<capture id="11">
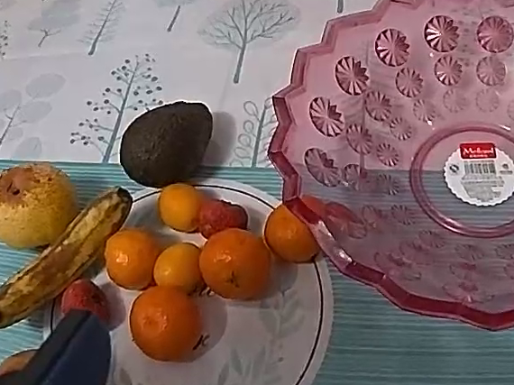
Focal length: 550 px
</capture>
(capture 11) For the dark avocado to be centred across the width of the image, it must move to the right.
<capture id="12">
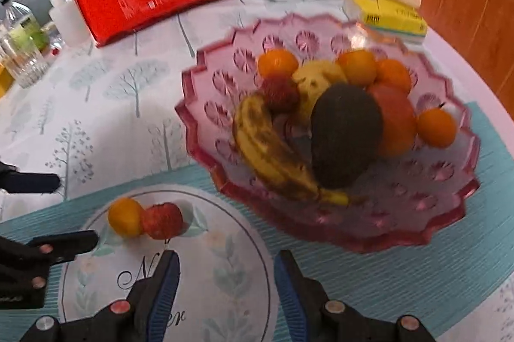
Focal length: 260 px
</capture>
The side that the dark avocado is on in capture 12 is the right.
